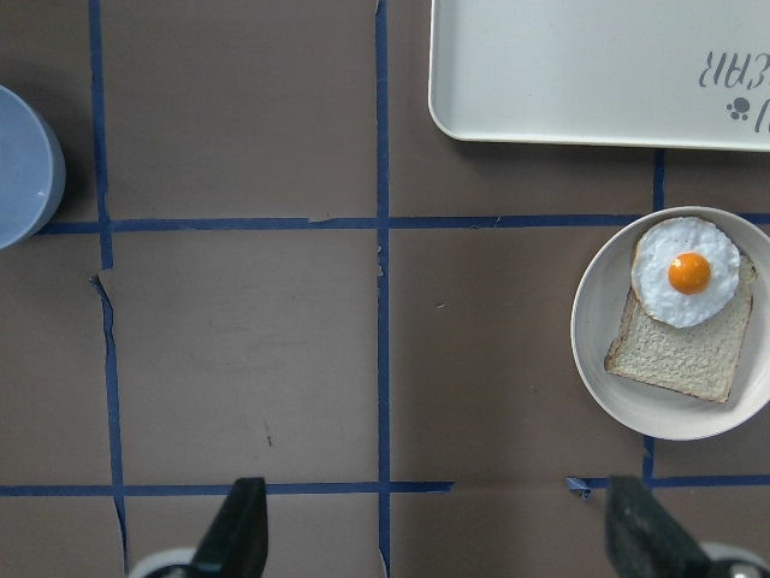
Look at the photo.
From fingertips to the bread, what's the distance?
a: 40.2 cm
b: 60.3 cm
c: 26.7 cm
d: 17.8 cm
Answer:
a: 40.2 cm
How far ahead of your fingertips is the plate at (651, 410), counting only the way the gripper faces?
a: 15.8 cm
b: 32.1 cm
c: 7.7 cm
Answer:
b: 32.1 cm
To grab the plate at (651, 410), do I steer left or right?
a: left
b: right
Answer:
b: right
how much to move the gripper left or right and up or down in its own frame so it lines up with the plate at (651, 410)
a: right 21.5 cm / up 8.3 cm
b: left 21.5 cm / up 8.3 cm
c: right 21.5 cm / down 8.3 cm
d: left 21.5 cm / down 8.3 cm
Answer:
c: right 21.5 cm / down 8.3 cm
